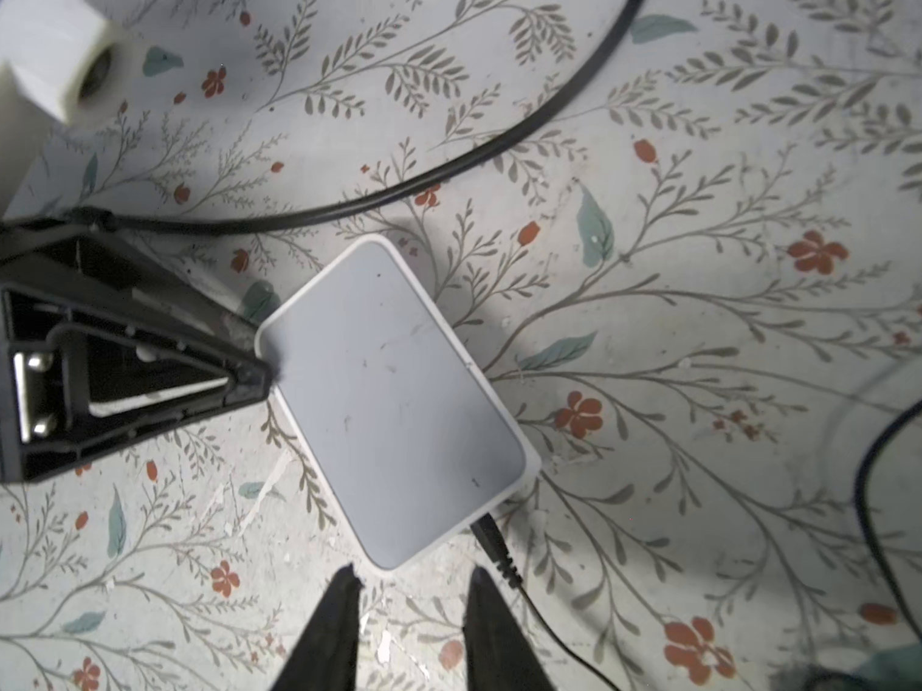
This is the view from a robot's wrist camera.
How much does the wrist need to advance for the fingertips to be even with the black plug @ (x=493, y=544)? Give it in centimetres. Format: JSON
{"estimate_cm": 3.4}
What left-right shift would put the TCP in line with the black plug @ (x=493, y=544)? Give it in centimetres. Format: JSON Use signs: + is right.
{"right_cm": 2.8}
